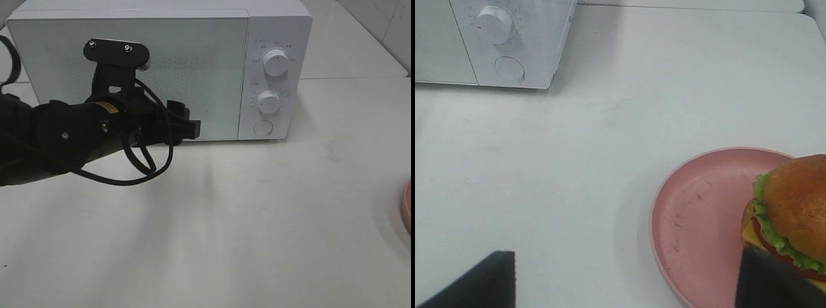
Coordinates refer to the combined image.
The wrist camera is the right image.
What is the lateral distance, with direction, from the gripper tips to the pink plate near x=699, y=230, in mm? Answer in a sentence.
The sideways correction needed to align the end effector with the pink plate near x=699, y=230 is 77 millimetres to the right.

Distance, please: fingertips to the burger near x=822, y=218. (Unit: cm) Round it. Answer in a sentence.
The gap between the jaw tips and the burger near x=822, y=218 is about 24 centimetres.

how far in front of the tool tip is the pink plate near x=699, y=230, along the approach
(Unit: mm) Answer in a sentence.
To be level with the pink plate near x=699, y=230, the gripper must still advance 248 millimetres.

